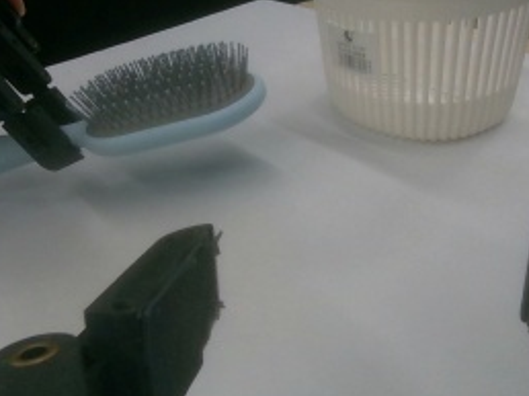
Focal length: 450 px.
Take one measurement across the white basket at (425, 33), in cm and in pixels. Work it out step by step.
Real span ≈ 13.3 cm
Opposite edges: (324, 58), (521, 58)
Span in the image = 521 - 324 = 197 px
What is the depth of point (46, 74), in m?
0.279
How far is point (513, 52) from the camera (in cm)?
28.4
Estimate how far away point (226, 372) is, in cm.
18.7
